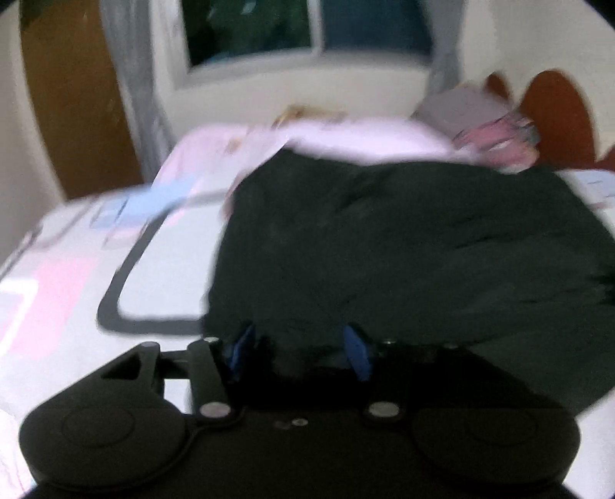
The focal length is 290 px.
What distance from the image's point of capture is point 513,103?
3.803 ft

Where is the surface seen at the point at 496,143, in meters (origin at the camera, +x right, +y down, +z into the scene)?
(0.896, -0.545, 1.022)

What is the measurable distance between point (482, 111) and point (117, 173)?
2212 millimetres

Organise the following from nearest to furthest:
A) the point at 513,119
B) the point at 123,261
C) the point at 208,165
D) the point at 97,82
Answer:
the point at 123,261
the point at 208,165
the point at 513,119
the point at 97,82

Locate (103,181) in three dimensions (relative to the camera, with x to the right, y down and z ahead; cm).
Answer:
(-138.8, -55.2, 157.9)

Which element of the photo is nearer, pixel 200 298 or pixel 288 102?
pixel 200 298

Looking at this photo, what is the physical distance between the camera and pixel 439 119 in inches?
48.50

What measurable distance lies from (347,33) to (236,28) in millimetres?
660

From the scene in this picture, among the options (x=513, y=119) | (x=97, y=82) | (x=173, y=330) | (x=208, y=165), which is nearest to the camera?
(x=173, y=330)

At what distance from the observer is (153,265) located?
327mm

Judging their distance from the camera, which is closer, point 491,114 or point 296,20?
point 491,114

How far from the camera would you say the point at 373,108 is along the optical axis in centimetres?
155.3

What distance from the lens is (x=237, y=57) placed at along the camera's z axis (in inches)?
52.85

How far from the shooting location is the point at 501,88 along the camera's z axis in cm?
120.2

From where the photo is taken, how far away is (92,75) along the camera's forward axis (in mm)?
1104

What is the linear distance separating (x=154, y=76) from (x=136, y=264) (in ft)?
5.16

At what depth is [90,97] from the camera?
1196mm

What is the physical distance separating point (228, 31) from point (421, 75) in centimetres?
122.0

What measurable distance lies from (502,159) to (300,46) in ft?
4.17

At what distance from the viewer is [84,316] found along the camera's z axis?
0.27 meters

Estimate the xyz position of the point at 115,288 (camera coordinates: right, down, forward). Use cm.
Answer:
(-23.3, 3.5, 29.9)

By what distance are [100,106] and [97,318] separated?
177.4cm

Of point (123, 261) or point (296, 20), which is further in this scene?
point (296, 20)
